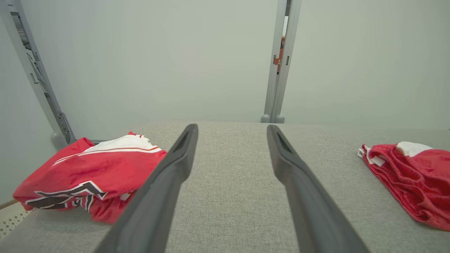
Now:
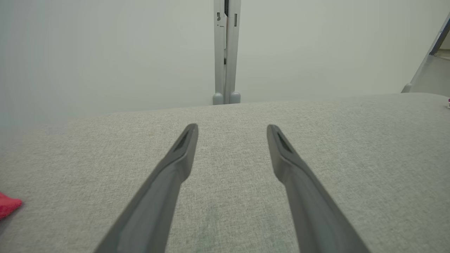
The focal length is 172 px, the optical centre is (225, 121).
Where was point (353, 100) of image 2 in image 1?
[382, 130]
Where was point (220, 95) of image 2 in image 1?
[268, 116]
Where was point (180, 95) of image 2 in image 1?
[236, 114]
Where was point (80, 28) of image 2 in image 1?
[177, 62]
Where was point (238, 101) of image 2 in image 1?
[282, 122]
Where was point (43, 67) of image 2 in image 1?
[147, 86]
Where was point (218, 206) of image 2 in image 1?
hidden
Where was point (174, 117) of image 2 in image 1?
[247, 128]
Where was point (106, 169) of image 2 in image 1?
[217, 150]
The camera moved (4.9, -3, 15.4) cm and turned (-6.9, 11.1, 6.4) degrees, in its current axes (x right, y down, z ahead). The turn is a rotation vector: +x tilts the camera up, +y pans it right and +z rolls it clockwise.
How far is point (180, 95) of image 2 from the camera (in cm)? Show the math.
Match in image 1: (236, 114)
Lens distortion: small
Without the rotation = (236, 114) rotated by (6.9, -11.1, -6.4) degrees = (200, 94)
Parallax in x = 200 − 180 = 20 px
Pixels from centre = 200 − 225 = -25 px
Depth = (focal length × move right − pixels from centre × move ahead) ÷ parallax = (172 × 4.9 − (-25) × 15.4) ÷ 20 = (842.8 − (-385)) ÷ 20 = 1227.8 ÷ 20 = 61.4 cm
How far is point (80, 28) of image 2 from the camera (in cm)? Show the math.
Match in image 1: (177, 62)
Lens distortion: too large to triangulate
Estimated depth ≈ 44.6 cm
